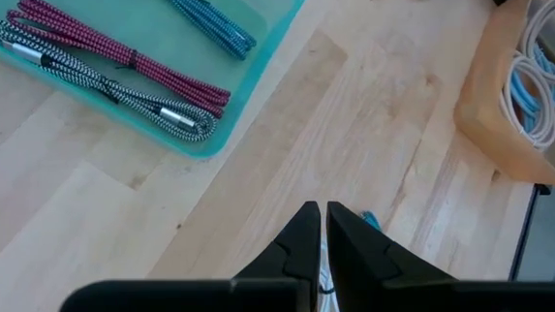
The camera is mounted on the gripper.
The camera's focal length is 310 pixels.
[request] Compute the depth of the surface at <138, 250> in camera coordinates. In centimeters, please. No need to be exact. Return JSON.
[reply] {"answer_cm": 26}
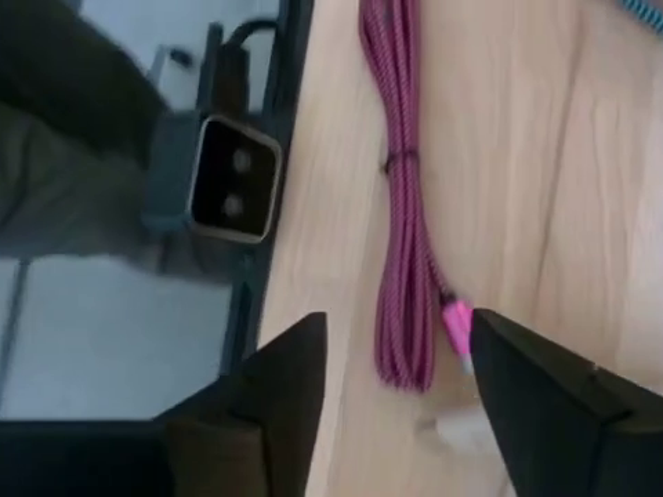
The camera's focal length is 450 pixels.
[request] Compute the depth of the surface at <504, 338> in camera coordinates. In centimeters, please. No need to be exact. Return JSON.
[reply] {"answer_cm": 8}
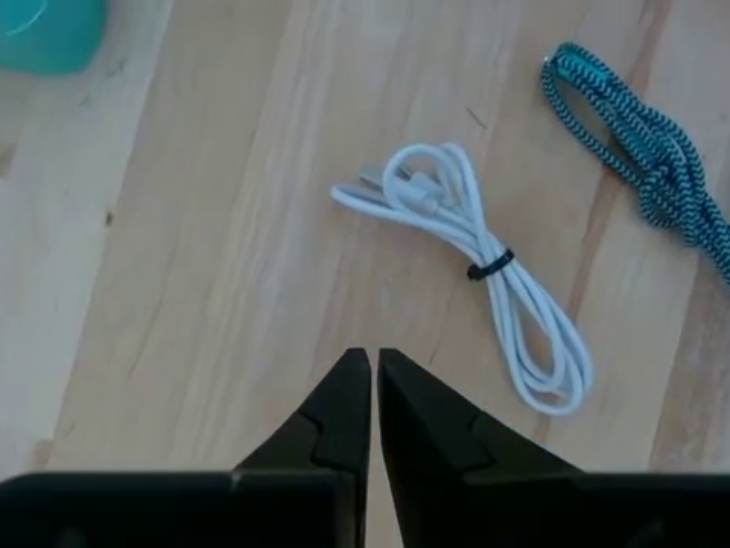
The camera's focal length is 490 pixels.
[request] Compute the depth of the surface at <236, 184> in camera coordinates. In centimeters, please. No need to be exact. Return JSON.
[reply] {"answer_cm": 20}
